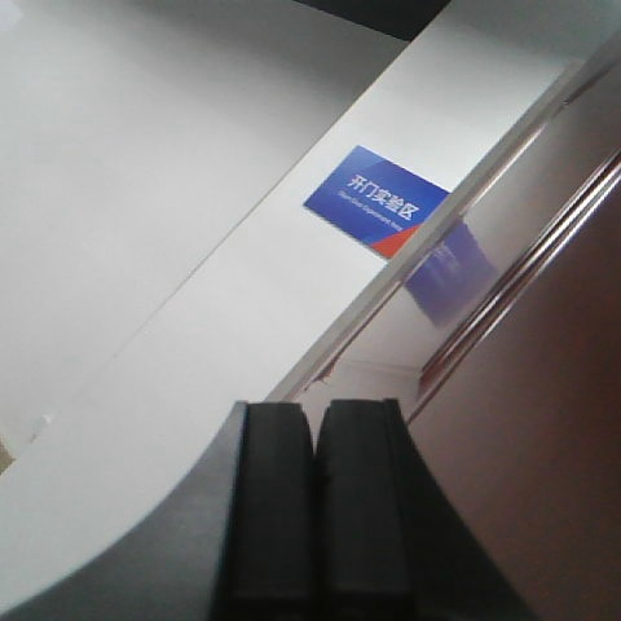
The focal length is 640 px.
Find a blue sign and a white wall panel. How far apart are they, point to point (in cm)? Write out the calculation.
Blue sign: pixel (377, 199), depth ~ 212.2 cm
White wall panel: pixel (100, 194), depth ~ 356.6 cm
Difference in the image plane ~ 142.2 cm
Depth difference = 356.6 - 212.2 = 144.4 cm
Straight-line distance = sqrt(difference in the image plane**2 + depth difference**2) = sqrt(142.2**2 + 144.4**2) = 202.7 cm
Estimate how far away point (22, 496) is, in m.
2.233
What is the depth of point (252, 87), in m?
3.534
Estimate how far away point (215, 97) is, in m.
3.594
